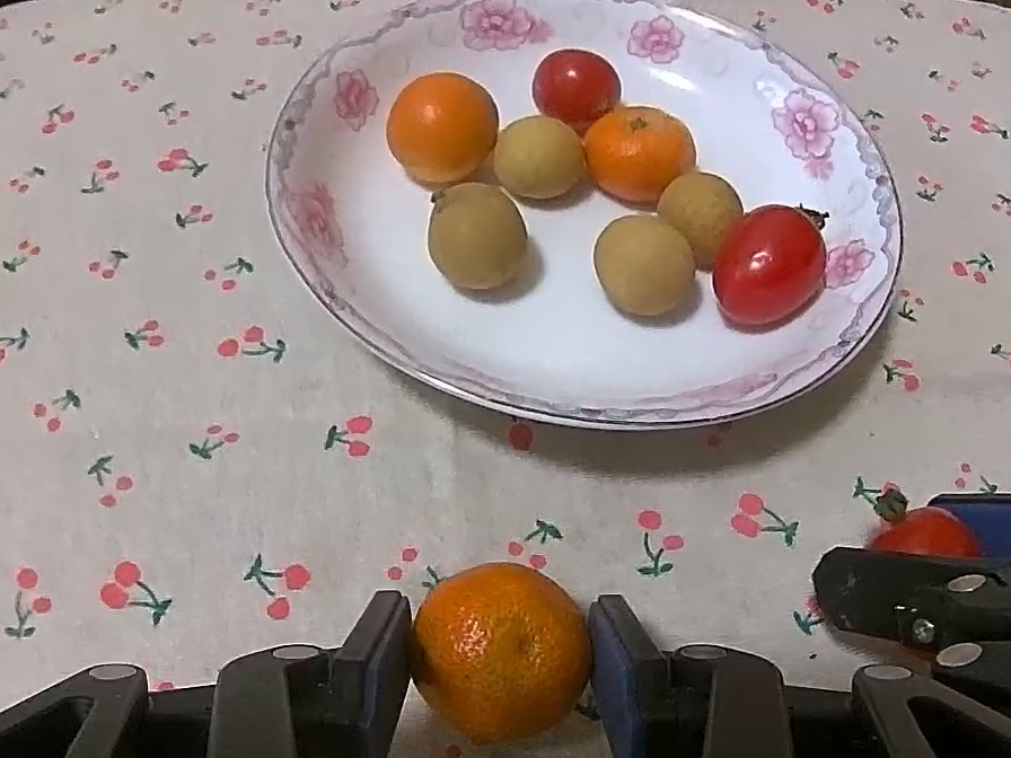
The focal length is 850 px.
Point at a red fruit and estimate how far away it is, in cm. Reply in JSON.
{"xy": [774, 257], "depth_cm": 21.7}
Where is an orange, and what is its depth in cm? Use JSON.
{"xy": [498, 659], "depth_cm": 14.0}
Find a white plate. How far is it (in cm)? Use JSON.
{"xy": [554, 354], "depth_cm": 22.7}
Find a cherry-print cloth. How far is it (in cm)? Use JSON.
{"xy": [41, 415], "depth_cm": 21.4}
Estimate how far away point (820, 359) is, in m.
0.20
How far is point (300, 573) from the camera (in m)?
0.20
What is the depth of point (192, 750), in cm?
9.4
